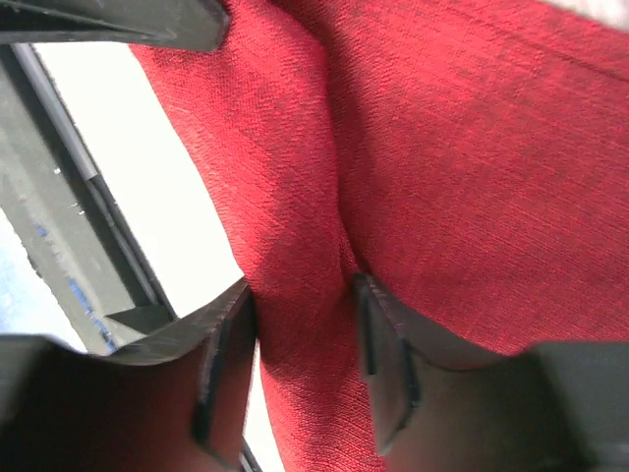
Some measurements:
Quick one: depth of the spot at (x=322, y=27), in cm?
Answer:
12
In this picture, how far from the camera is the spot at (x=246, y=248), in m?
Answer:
0.12
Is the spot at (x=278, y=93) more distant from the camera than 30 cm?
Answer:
no
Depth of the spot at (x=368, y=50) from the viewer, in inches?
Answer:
5
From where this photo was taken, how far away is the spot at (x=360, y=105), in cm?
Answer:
13
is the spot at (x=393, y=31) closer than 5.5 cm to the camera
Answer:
no
